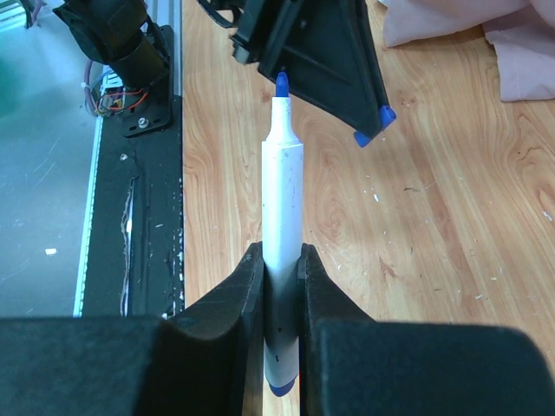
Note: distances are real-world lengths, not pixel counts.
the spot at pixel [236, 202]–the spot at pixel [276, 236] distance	30.5 cm
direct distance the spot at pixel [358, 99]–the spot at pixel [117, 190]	34.5 cm
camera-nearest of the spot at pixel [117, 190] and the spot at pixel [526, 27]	the spot at pixel [526, 27]
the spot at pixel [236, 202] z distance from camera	41.5 cm
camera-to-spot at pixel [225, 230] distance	40.4 cm
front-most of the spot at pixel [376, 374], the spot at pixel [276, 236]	the spot at pixel [376, 374]
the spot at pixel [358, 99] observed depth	23.3 cm
